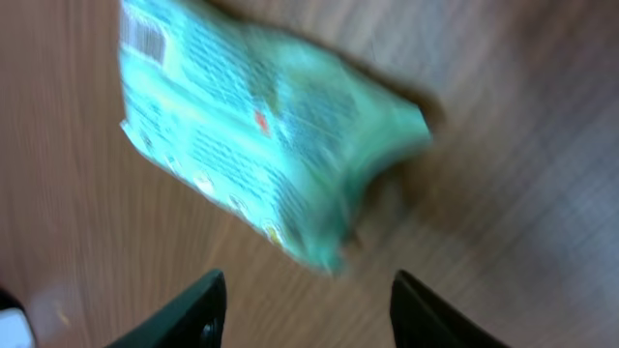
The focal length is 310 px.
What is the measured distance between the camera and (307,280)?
0.159 m

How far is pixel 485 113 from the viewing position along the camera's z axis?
0.097m

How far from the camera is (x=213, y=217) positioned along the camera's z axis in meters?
0.172

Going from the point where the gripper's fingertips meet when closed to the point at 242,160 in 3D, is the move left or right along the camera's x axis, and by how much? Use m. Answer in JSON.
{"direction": "left", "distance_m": 0.024}

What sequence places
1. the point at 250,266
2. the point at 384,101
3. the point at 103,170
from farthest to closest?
1. the point at 103,170
2. the point at 250,266
3. the point at 384,101

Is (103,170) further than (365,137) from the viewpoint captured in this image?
Yes

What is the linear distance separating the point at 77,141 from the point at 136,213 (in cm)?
6.0

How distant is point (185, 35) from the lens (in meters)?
0.115

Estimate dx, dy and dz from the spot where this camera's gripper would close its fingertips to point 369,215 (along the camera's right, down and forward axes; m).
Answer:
(0.026, -0.017, 0.034)

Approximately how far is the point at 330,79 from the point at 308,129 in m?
0.017

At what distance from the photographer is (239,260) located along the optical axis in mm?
176

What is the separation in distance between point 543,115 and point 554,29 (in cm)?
2.3

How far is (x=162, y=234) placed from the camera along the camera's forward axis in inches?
7.84

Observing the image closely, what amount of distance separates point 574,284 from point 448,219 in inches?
1.74

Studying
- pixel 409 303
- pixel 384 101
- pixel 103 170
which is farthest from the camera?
pixel 103 170

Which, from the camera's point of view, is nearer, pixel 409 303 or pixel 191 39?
pixel 409 303

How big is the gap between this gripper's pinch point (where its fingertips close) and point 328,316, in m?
0.078

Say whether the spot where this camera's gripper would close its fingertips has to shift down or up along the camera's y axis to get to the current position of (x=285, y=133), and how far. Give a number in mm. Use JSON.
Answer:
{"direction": "up", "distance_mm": 48}

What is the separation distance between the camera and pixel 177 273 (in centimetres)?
20.8

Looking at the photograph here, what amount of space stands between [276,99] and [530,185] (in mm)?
87

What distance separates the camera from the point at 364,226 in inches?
5.20

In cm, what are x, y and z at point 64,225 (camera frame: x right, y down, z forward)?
(-19.8, 4.4, 25.4)

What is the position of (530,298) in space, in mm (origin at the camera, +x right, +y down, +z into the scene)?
(81, 46, 113)

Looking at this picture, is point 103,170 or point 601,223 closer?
point 601,223

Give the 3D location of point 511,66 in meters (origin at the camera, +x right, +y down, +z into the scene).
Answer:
(0.059, -0.031, 0.090)

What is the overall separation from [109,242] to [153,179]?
0.089 m

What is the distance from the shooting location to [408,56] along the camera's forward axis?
0.332 ft
